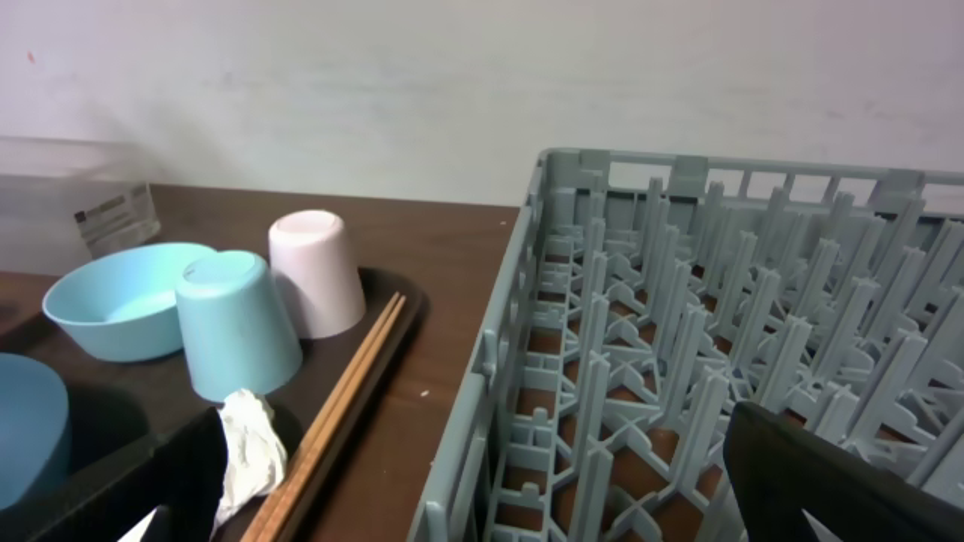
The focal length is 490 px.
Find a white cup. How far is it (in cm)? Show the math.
Pixel: (312, 258)
Edges: (298, 213), (334, 334)
Span in pixels = √((334 − 298)² + (334 − 213)²) = 126 px
True span ≈ 9.9 cm
Depth = focal length × true span ÷ span in pixels = 490 × 9.9 ÷ 126 = 38.5 cm
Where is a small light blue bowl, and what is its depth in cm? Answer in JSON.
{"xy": [109, 303], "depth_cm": 40.4}
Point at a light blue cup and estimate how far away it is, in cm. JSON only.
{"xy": [243, 351], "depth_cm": 31.3}
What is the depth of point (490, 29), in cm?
52.8
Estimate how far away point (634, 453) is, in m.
0.284
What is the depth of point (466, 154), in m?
0.600
